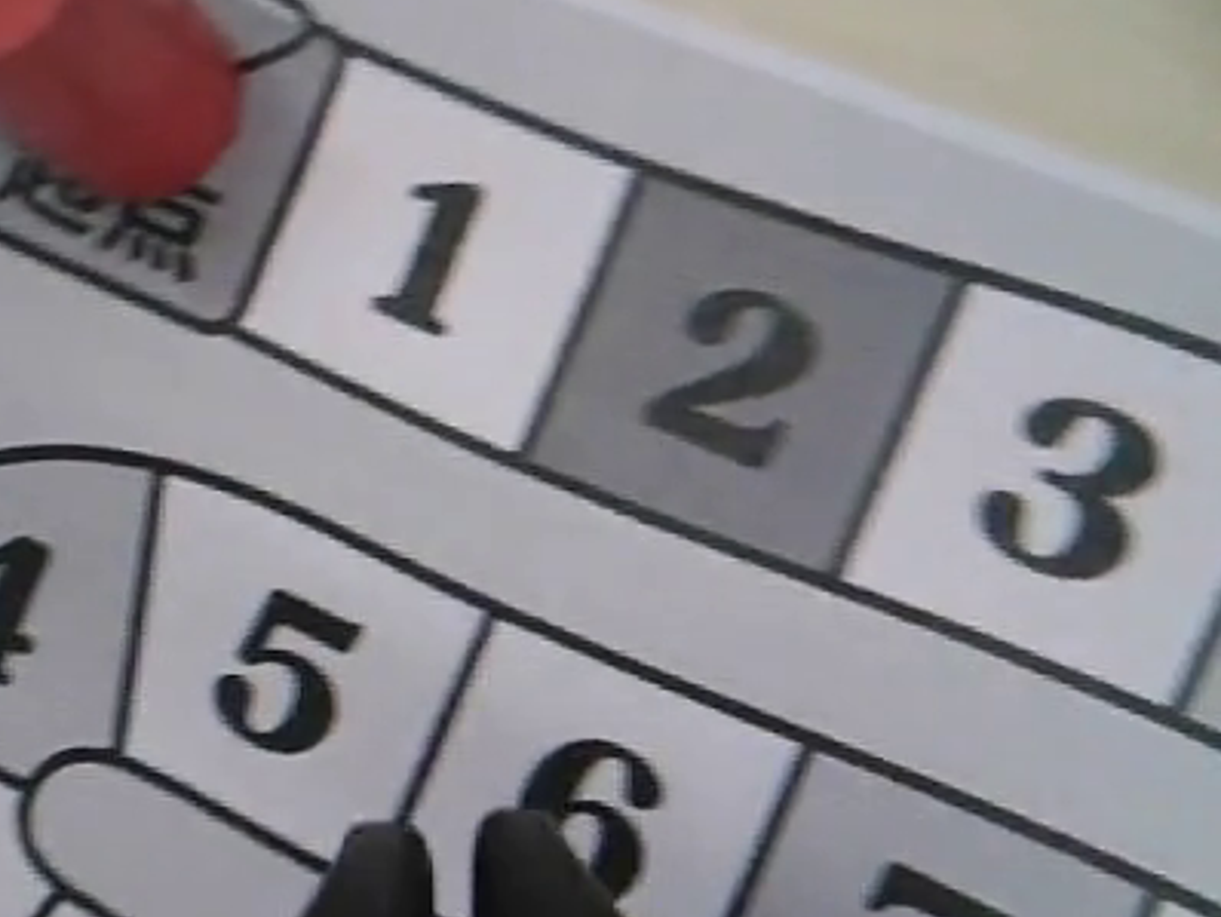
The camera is 0.216 metres above the table.
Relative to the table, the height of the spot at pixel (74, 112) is 0.035 metres.
